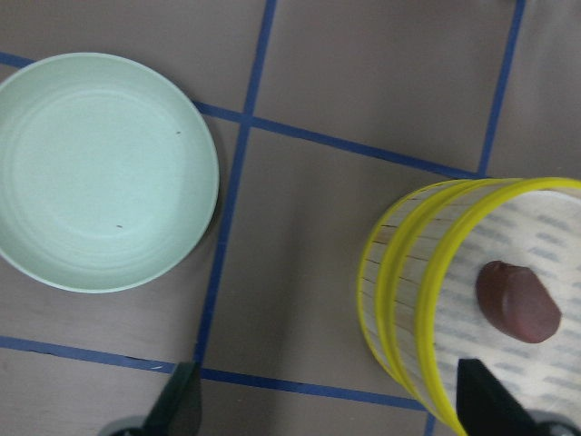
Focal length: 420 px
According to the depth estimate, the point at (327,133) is 41.7 centimeters from the camera.
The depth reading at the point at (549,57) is 44.6 centimeters.
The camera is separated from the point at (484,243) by 35.1 centimeters.
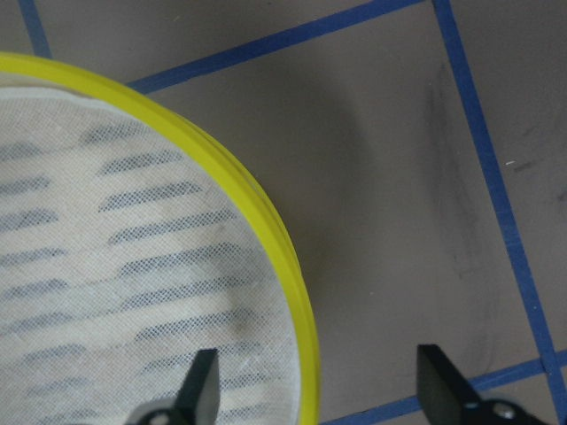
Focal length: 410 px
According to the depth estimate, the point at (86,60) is 25.3 centimeters from the camera.
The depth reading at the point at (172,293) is 17.2 centimeters.
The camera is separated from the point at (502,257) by 24.9 centimeters.
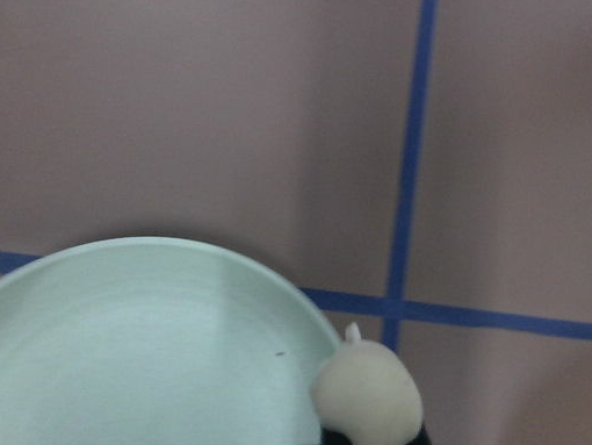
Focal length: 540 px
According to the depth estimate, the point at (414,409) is 13.3 centimeters from the camera.
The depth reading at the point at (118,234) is 25.6 centimeters.
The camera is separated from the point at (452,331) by 30.5 centimeters.
